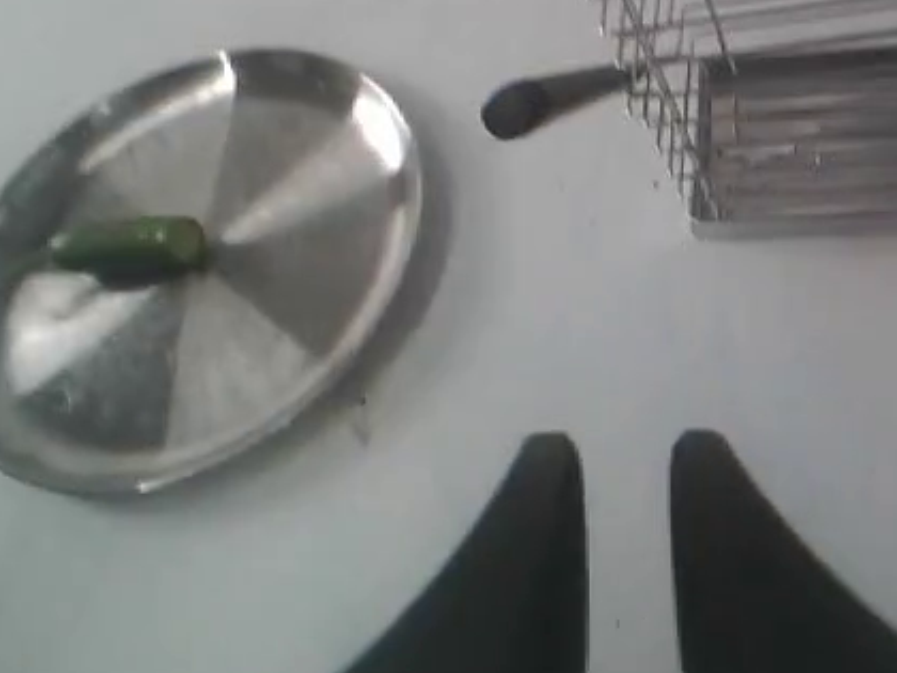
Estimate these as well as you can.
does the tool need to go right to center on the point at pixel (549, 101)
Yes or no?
no

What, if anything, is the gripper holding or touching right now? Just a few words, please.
Nothing; its jaws are empty.

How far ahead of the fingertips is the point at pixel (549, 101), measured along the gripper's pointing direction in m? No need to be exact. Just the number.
0.45

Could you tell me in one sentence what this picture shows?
A dark two-fingered gripper is over a pale surface with a shiny metal plate holding a green cylindrical object, and a wire rack with a metal tray and a dark handle at the upper right.

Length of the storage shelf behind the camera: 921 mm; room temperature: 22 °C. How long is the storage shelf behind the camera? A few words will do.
921 mm

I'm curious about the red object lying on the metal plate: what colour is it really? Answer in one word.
Green

